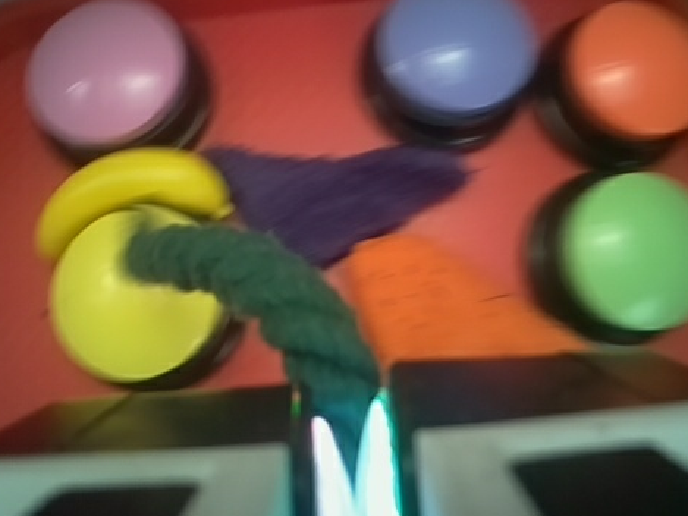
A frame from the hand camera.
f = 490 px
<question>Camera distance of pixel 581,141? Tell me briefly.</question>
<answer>Pixel 581,141 sits 23.5 centimetres from the camera.</answer>
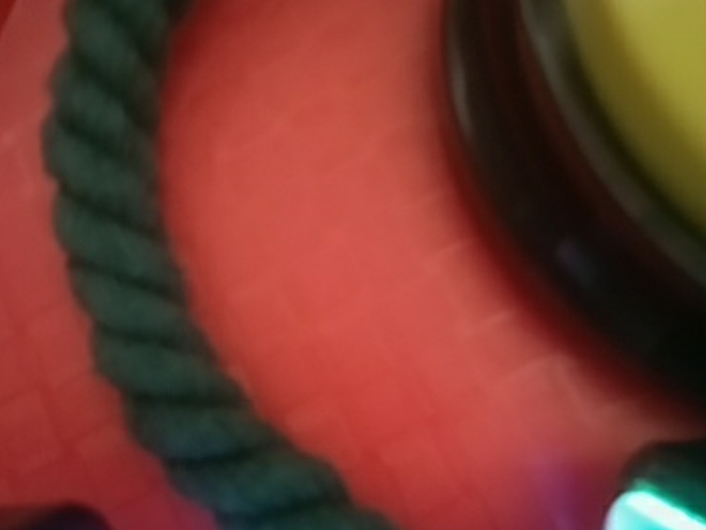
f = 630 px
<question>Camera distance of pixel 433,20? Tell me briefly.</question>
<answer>Pixel 433,20 sits 8.1 centimetres from the camera.</answer>
